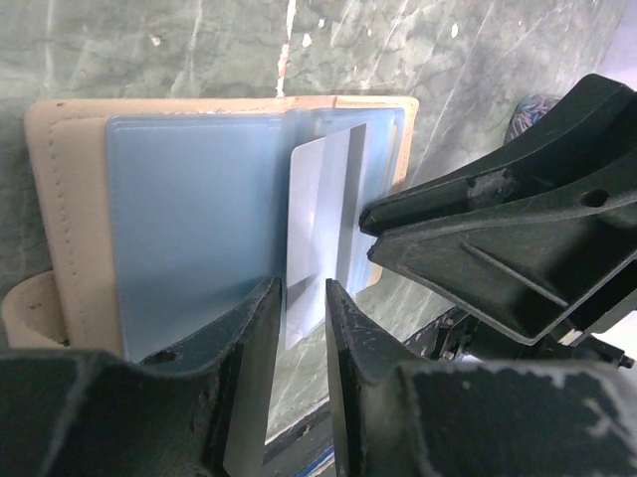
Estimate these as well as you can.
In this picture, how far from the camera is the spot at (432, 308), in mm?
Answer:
355 millimeters
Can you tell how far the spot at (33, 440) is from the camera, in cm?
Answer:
2.9 centimeters
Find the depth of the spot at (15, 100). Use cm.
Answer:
8.0 centimeters
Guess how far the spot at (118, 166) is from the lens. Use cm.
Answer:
9.3 centimeters
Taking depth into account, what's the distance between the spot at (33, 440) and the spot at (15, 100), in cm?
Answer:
7.9 centimeters
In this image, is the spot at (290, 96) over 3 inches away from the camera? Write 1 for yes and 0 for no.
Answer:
1
